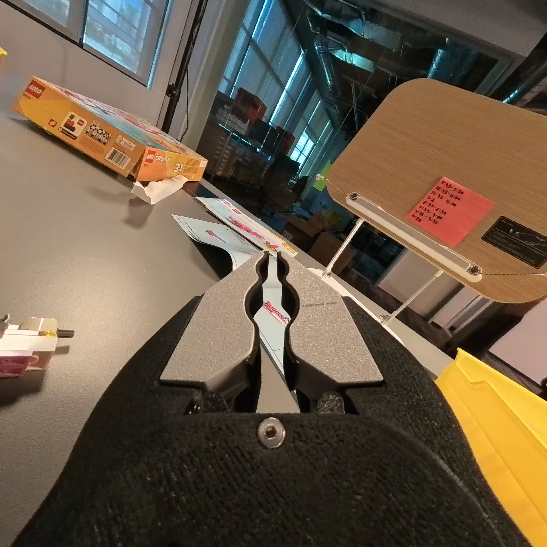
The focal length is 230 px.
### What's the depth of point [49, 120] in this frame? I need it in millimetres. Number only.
349

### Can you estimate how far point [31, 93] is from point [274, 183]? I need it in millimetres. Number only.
3690

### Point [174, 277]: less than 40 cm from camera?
Yes.

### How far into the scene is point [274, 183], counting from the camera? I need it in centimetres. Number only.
380.3

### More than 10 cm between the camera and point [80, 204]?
Yes.

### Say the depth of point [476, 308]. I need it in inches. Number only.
146.7

